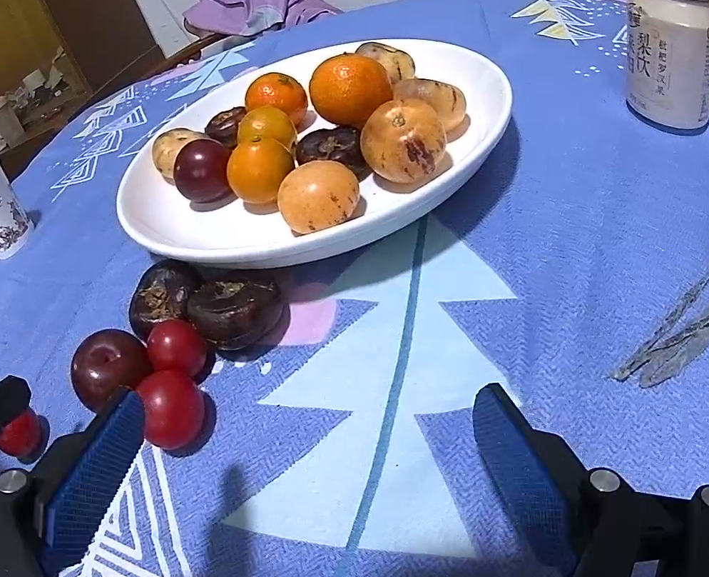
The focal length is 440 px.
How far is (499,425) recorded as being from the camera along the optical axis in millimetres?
106

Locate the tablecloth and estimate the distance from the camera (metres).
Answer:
(559, 283), 0.171 metres

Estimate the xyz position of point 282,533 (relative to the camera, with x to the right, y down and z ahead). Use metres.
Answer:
(-0.023, 0.084, 0.133)

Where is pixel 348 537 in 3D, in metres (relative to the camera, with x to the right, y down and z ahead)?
(0.000, 0.081, 0.127)

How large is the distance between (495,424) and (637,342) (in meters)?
0.080

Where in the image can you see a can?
[669, 53]

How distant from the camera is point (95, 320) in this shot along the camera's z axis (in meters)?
0.229

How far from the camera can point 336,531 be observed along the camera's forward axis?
0.129m

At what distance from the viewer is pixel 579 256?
0.582ft

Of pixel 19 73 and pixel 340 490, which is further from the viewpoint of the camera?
pixel 19 73

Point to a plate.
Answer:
(478, 124)

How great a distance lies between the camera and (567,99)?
262mm

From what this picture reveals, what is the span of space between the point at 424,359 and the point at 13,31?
1519 mm

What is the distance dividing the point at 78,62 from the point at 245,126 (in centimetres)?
110.9

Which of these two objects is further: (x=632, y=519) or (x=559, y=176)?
(x=559, y=176)

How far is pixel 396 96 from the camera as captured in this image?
228 millimetres

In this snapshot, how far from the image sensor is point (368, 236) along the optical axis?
0.608 ft

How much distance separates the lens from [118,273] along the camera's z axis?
253 millimetres

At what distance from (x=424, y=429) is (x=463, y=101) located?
0.180 meters

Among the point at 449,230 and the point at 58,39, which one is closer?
the point at 449,230
